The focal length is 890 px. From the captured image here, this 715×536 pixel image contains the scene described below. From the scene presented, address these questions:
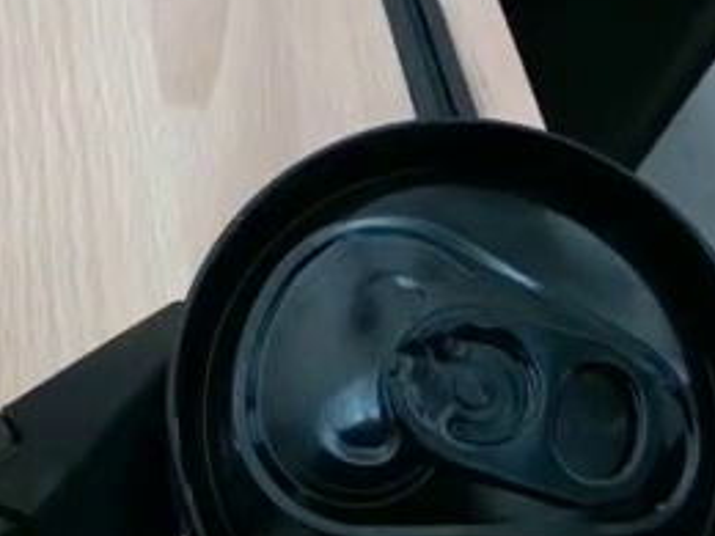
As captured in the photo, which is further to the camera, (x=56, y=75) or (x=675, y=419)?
(x=56, y=75)

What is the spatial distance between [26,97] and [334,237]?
0.683 ft

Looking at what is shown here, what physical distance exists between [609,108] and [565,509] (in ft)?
3.124

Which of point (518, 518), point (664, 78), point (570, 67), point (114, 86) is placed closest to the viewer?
point (518, 518)

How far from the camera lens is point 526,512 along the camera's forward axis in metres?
0.071

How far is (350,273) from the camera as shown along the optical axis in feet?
0.260

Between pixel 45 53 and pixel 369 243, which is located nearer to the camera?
pixel 369 243

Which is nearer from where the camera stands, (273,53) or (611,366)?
(611,366)

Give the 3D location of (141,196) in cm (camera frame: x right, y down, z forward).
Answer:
(-6.1, -2.0, 24.9)

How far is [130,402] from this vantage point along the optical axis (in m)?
0.079

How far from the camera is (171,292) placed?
241 millimetres

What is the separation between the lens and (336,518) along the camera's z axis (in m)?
0.073

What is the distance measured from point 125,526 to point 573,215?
0.048 metres

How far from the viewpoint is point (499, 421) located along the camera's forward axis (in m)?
0.072

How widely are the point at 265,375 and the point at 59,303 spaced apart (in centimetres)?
17.7

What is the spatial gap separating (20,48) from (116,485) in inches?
8.70

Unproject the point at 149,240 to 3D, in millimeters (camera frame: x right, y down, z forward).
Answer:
(-57, -8, 245)

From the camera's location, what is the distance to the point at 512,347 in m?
0.073

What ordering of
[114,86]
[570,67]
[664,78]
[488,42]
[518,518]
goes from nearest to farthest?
[518,518], [114,86], [488,42], [664,78], [570,67]

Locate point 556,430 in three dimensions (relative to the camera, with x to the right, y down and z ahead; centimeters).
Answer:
(1.6, 1.3, 7.2)

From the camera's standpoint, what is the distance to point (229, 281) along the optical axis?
0.080m

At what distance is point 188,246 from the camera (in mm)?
244

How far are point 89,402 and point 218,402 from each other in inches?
0.45
